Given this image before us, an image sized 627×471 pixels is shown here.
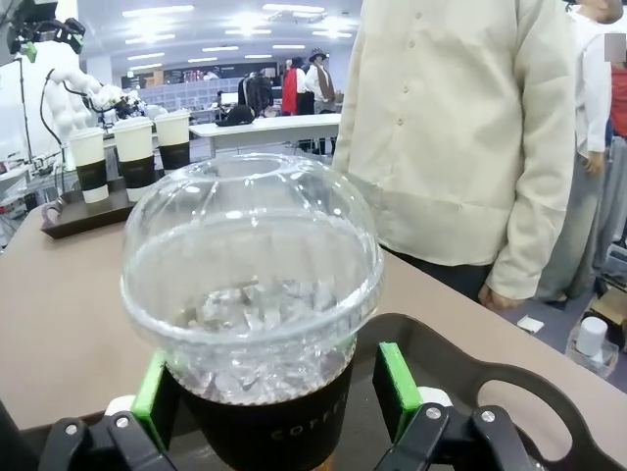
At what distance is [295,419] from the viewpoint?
90 millimetres

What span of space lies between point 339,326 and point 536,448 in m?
0.20

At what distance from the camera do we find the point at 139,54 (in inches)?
191.50

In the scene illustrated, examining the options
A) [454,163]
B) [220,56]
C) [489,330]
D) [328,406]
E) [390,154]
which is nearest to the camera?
[328,406]

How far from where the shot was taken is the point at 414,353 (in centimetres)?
27.0

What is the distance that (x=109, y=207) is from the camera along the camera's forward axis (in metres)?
0.67

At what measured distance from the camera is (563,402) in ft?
0.57

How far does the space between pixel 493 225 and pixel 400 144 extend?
0.21 metres

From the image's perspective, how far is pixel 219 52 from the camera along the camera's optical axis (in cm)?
544.3

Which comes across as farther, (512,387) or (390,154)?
(390,154)

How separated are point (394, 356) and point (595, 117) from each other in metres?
1.49

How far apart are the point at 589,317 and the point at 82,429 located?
1828 mm

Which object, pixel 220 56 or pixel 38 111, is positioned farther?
pixel 220 56

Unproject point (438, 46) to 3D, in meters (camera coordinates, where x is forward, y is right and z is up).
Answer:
(0.488, 0.201, 0.320)

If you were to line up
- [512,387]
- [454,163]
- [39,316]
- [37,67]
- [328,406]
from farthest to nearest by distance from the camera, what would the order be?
[37,67]
[454,163]
[39,316]
[512,387]
[328,406]

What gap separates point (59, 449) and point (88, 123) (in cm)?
276.3

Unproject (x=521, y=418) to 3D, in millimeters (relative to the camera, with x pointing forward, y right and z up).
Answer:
(202, 148, -124)

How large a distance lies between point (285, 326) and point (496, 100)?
54.1cm

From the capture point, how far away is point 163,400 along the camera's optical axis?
0.326 feet

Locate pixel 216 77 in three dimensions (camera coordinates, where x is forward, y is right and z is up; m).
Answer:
(5.631, -1.728, 2.952)

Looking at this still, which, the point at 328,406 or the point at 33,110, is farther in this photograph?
the point at 33,110

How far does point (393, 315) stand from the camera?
11.23 inches

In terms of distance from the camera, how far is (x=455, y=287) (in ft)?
1.98
